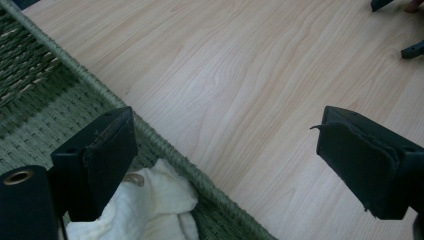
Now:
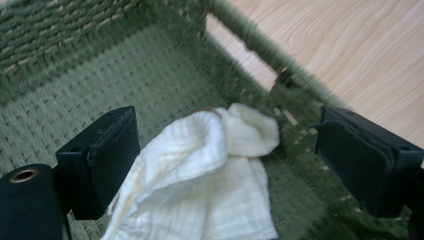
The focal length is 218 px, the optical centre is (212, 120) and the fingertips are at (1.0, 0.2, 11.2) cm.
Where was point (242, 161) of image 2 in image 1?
[172, 218]
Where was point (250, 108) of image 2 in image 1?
[170, 165]
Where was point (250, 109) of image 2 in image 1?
[170, 165]
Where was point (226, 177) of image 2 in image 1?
[158, 238]
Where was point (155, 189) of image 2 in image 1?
out of view
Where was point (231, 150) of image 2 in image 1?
[160, 209]
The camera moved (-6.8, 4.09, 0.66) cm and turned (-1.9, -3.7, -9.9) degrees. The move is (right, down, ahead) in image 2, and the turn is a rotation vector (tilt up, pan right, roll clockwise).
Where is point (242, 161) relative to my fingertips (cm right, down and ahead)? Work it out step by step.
Match in image 1: (172, 218)
Lens distortion: small
Corrected for the turn = (172, 218) rotated by (1.9, 3.7, 9.9) degrees = (172, 201)
Parallax in x = 172 - 242 = -70 px
Pixels from centre = 172 - 212 = -40 px
Depth = (focal length · move right - pixels from centre · move ahead) / parallax = (218 · (-6.8) - (-40) · 0.66) / (-70) = (-1482.4 - (-26.4)) / (-70) = -1456 / (-70) = 20.8 cm
Right of the camera = (x - centre x) · depth / focal length = (242 - 212) · 20.8 / 218 = 2.9 cm
Down from the camera = (y - centre y) · depth / focal length = (161 - 120) · 20.8 / 218 = 3.9 cm
Offset = (right, down, depth) - fingertips = (2.9, 3.9, 20.8) - (1.0, 0.2, 11.2) = (1.9, 3.7, 9.6) cm
Between the fingers? no
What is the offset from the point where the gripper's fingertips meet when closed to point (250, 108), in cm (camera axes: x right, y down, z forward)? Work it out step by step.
Match in image 1: (170, 165)
Lens distortion: small
Corrected for the turn = (170, 165) rotated by (1.9, 3.7, 9.9) degrees = (178, 151)
Parallax in x = 178 - 250 = -72 px
Pixels from centre = 178 - 212 = -34 px
Depth = (focal length · move right - pixels from centre · move ahead) / parallax = (218 · (-6.8) - (-34) · 0.66) / (-72) = (-1482.4 - (-22.44)) / (-72) = -1459.96 / (-72) = 20.3 cm
Right of the camera = (x - centre x) · depth / focal length = (250 - 212) · 20.3 / 218 = 3.5 cm
Down from the camera = (y - centre y) · depth / focal length = (108 - 120) · 20.3 / 218 = -1.1 cm
Offset = (right, down, depth) - fingertips = (3.5, -1.1, 20.3) - (1.0, 0.2, 11.2) = (2.5, -1.3, 9.1) cm
Between the fingers? no
